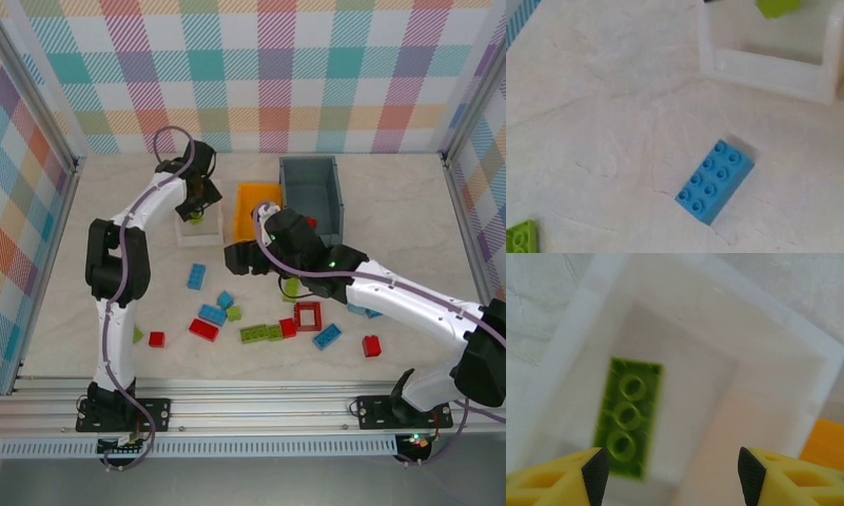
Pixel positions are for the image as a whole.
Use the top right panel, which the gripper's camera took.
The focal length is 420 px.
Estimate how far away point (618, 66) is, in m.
0.467
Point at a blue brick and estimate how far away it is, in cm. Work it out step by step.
Location: (714, 182)
Endpoints: (691, 212), (739, 149)
Span in pixels = √((739 - 691)² + (212 - 149)²) = 79 px
Real span ≈ 6.4 cm
Distance from the camera = focal length · real span / span in pixels = 420 · 6.4 / 79 = 34.0 cm
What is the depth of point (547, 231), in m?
0.415
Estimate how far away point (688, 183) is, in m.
0.345
